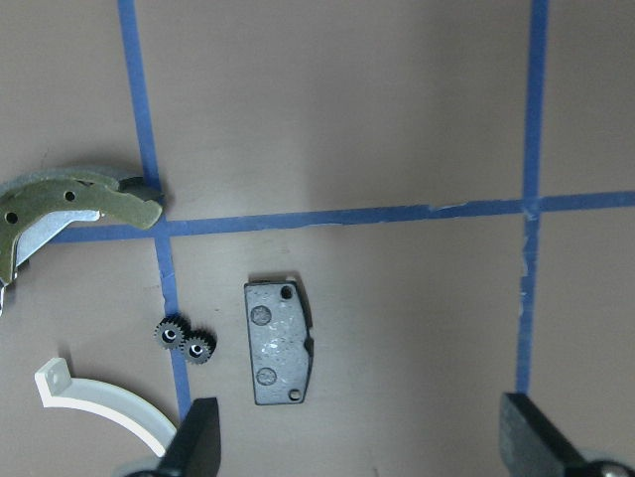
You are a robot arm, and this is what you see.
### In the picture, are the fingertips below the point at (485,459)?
No

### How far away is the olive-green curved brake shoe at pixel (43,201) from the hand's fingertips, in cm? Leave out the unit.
23.6

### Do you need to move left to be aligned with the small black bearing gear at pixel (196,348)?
Yes

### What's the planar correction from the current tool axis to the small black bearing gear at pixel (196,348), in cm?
left 9.9; down 3.5

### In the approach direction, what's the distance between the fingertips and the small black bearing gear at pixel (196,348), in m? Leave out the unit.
0.154

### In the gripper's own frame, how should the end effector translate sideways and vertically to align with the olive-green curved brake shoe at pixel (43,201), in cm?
left 18.5; up 6.7

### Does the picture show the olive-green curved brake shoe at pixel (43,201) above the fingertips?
Yes

